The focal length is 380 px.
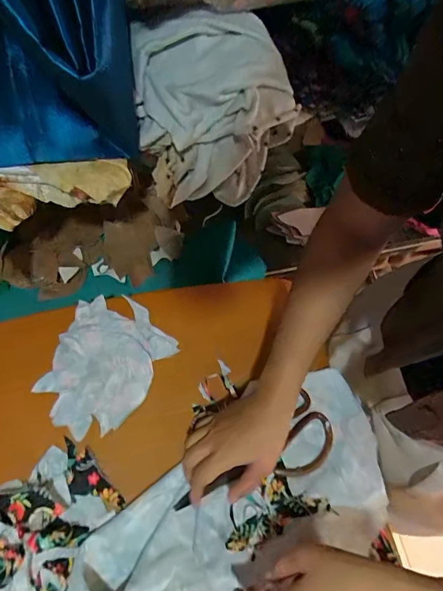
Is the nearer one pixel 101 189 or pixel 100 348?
pixel 101 189

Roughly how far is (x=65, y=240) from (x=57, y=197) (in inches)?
9.53

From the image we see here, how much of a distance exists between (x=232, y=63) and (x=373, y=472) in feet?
1.587

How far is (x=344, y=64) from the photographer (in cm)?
45.7

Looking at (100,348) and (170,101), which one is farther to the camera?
(100,348)

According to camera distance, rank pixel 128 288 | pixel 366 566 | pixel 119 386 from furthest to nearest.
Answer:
pixel 128 288 > pixel 119 386 > pixel 366 566

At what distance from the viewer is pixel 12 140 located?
0.381 meters

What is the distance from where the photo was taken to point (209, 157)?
0.456m

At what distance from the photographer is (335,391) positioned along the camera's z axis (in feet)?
1.682

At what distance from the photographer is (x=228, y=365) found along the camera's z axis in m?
0.516

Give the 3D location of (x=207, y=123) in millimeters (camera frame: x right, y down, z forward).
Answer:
(-16, -193, 427)

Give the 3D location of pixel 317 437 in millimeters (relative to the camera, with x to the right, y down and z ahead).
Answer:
(115, 172, 467)

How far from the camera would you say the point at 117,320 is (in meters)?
0.528

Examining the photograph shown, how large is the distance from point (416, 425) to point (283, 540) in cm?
19.4

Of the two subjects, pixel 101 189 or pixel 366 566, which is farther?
pixel 101 189

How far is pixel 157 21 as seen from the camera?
40.0 centimetres

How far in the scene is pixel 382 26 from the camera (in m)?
0.445

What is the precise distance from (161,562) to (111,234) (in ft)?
1.651

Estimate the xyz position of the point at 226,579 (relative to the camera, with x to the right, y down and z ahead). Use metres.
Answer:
(0.004, 0.294, 0.395)

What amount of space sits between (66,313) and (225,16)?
0.415 m

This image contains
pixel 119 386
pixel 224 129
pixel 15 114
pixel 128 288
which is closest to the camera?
pixel 15 114

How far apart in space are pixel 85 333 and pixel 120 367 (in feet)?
0.224

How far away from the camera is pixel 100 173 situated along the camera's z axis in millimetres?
427
